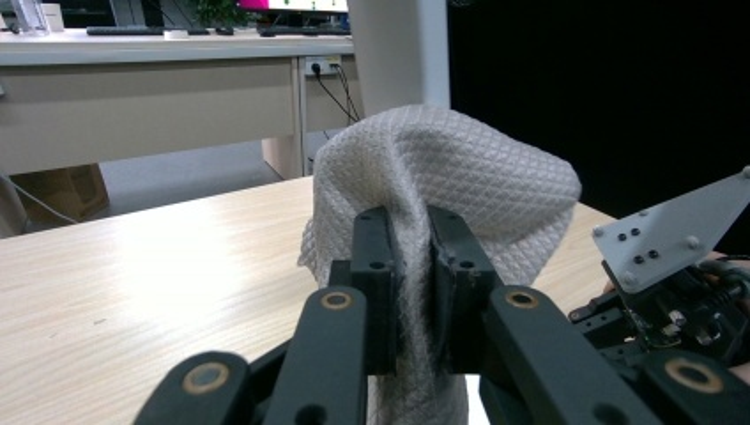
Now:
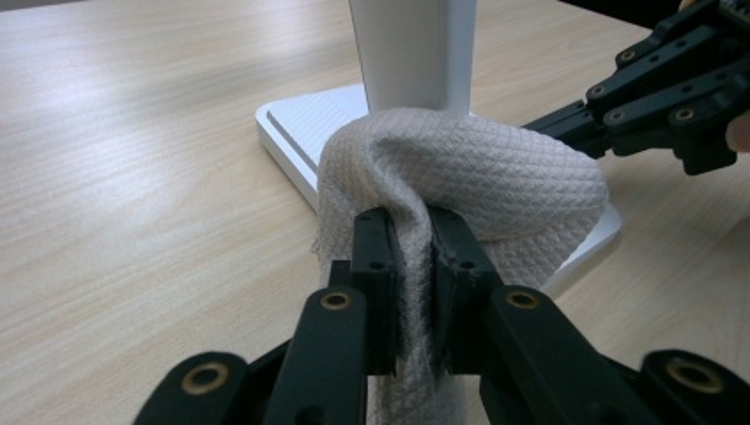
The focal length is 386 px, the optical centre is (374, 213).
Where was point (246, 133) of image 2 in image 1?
hidden
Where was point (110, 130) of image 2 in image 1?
[238, 316]
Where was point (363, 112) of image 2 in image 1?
hidden
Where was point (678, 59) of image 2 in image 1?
[600, 327]
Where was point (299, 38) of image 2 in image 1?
hidden
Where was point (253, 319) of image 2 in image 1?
out of view
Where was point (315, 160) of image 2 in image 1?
hidden
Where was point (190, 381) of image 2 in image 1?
on the gripper
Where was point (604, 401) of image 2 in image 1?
on the gripper
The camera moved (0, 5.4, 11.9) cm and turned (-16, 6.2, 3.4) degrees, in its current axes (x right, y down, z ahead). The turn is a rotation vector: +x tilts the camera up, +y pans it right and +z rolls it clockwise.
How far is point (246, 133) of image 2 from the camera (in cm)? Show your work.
In image 1: hidden, so can't triangulate
Depth ≈ 23.4 cm
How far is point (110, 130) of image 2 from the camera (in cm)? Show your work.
In image 1: (238, 316)
Lens distortion: small
Corrected for the turn = (238, 316) rotated by (16, -6.2, -3.4) degrees = (198, 217)
Shift in x = 198 - 110 = 88 px
Pixels from centre = 198 - 374 = -176 px
Depth = (focal length × move right - pixels from centre × move ahead) / shift = (386 × 0 - (-176) × 11.9) / 88 = (0 - (-2094.4)) / 88 = 2094.4 / 88 = 23.8 cm
